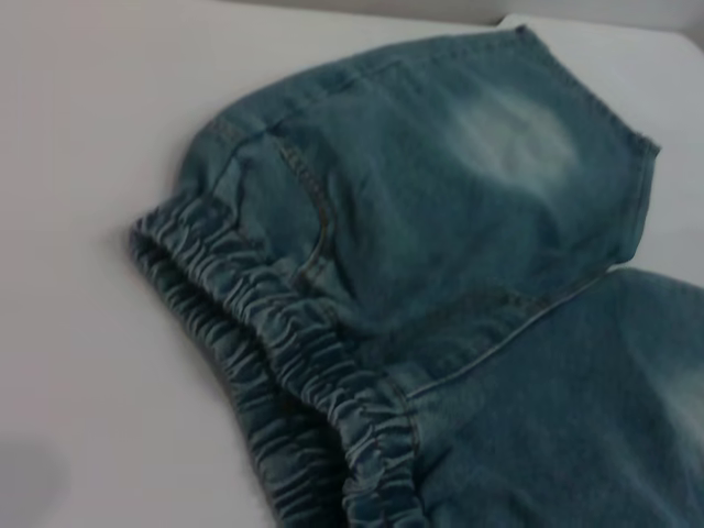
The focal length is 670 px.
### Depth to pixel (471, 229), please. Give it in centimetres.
43.2 cm.

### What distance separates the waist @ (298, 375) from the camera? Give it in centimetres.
29.5 cm.

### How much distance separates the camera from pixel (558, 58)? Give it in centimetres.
65.3 cm.

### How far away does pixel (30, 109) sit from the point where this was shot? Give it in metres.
0.328 m.

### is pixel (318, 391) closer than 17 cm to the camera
No.

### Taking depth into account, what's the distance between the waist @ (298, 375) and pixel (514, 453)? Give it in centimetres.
12.5 cm.

